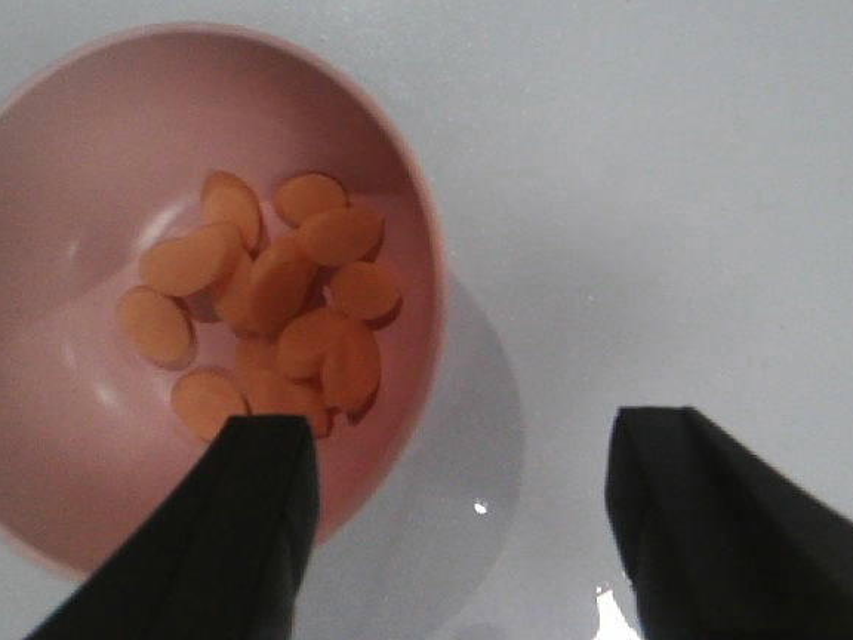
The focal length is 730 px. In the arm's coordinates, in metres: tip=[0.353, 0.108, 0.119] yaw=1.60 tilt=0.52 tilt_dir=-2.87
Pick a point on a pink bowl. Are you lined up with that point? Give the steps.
Pink bowl: at (95, 162)
Going straight down, the gripper lands at: (509, 422)
Offset right in the image ~ -0.107 m
Offset up in the image ~ 0.074 m
Image right, in the arm's axes = (cos(yaw), sin(yaw)) = (cos(1.60), sin(1.60)) = (-0.029, 1.000)
Image up, in the arm's axes = (-sin(yaw), cos(yaw)) = (-1.000, -0.029)
Move = offset right * image right + offset up * image up = -0.107 * (-0.029, 1.000) + 0.074 * (-1.000, -0.029) = (-0.071, -0.109) m
Goal = tip + move = (0.353, 0.108) + (-0.071, -0.109) = (0.282, -0.001) m
Length of the move = sqrt((-0.071)**2 + (-0.109)**2) = 0.130 m
Lined up (within 0.02 m)? 0.130 >= 0.02, so no
